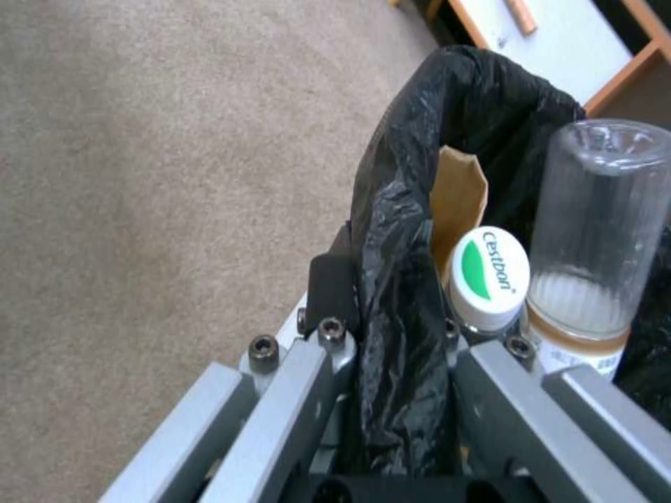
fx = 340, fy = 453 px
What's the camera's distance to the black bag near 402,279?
10.0 cm.
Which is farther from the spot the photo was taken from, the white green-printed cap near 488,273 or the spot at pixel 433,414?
The white green-printed cap near 488,273.
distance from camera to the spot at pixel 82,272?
35.6 cm.
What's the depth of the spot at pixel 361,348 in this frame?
9.4 cm.
